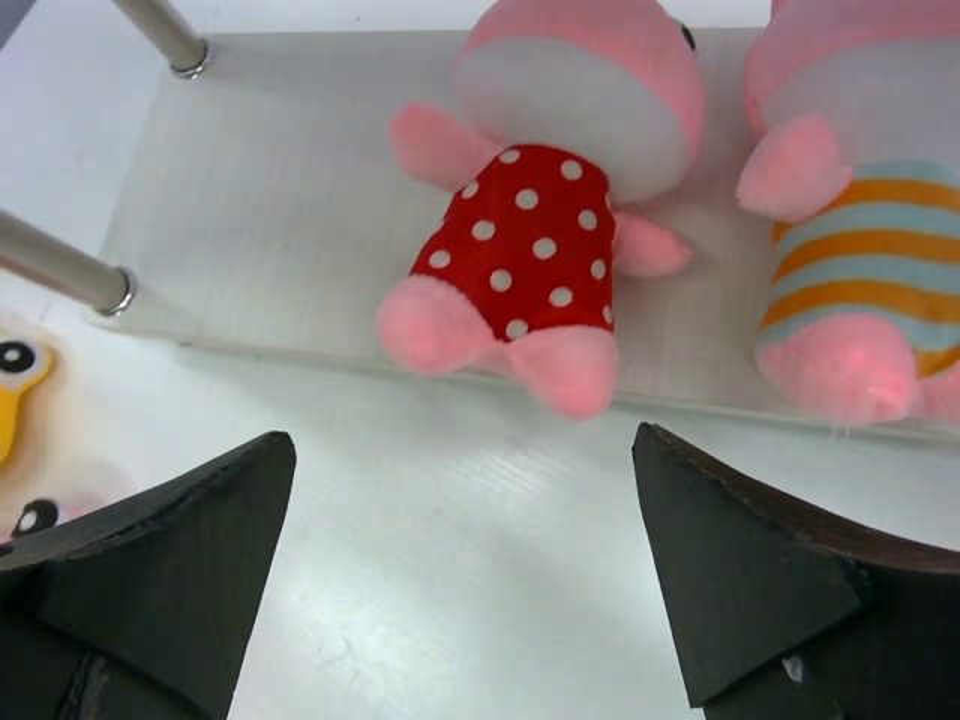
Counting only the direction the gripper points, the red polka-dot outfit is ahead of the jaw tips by 9.2 centimetres.
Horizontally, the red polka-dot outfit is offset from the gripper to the right.
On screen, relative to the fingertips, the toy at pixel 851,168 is higher.
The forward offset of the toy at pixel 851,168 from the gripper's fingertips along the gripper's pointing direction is 8.9 centimetres.
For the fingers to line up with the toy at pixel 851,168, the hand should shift 12.5 centimetres right.
